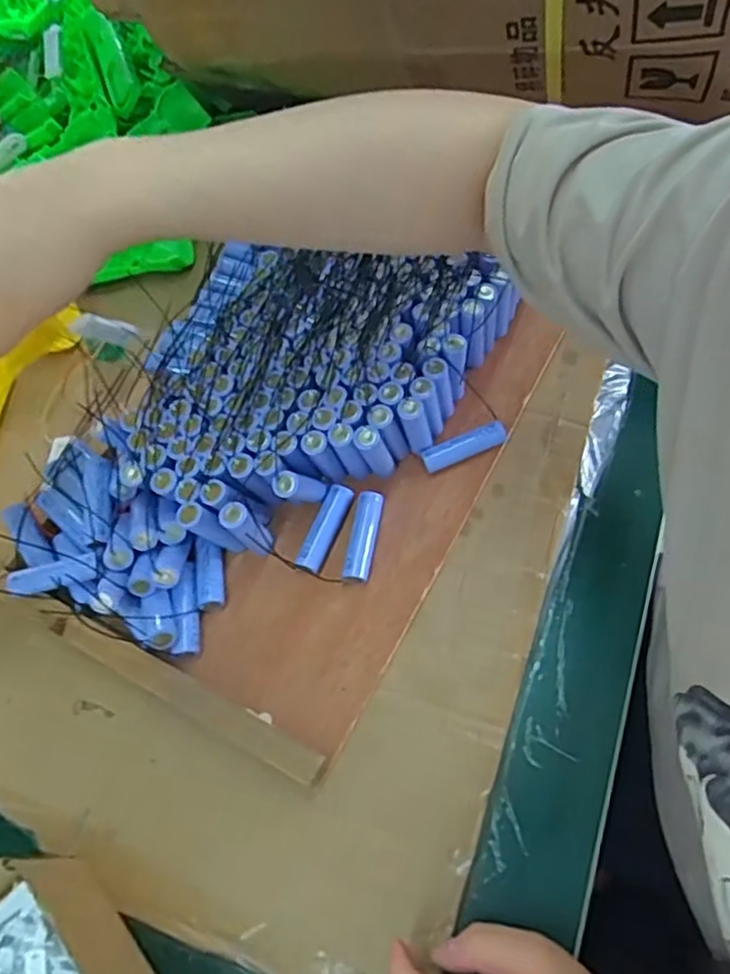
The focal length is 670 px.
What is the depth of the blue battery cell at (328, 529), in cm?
49.2
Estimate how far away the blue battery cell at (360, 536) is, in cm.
48.7
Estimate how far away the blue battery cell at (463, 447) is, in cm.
51.5
